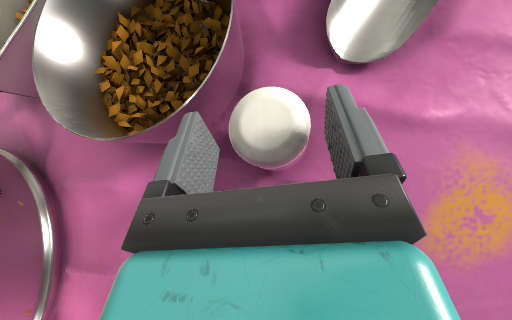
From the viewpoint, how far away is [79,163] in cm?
24.7

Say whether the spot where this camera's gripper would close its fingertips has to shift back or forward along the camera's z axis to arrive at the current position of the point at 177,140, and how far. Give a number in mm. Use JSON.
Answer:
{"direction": "back", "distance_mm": 22}

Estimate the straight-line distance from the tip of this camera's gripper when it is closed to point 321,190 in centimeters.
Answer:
7.5

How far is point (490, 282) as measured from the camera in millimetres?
150

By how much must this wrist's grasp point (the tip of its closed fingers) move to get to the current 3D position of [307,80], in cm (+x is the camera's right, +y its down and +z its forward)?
(4.6, -5.5, 6.5)

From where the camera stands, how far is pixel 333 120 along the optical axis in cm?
10.0

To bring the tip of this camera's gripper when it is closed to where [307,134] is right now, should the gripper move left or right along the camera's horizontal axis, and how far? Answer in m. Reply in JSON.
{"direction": "right", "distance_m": 0.030}

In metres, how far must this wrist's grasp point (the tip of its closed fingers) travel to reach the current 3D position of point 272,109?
0.01

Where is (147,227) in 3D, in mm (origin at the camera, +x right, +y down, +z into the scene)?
(-39, 24, 71)

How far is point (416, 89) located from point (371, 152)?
0.15 metres

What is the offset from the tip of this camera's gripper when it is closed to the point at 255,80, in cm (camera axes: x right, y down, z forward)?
(-0.6, -5.9, 7.7)

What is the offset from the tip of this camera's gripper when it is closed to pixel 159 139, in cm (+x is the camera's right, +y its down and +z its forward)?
(-9.5, 0.5, 5.3)

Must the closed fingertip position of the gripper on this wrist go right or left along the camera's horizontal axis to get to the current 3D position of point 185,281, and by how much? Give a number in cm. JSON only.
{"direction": "left", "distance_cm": 2.6}

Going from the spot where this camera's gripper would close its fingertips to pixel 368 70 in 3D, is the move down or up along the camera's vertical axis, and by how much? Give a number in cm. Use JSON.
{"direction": "up", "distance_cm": 6.0}

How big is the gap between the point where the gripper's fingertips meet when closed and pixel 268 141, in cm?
1.4

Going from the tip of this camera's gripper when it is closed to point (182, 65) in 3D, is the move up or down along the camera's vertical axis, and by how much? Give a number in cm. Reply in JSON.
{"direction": "up", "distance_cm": 7.5}

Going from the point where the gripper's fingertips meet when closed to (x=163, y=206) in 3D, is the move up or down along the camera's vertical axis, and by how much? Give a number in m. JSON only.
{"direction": "down", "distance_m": 0.042}

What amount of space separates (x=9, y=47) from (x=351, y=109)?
36.6cm

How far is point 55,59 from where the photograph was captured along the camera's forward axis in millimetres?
199

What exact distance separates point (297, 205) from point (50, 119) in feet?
1.20
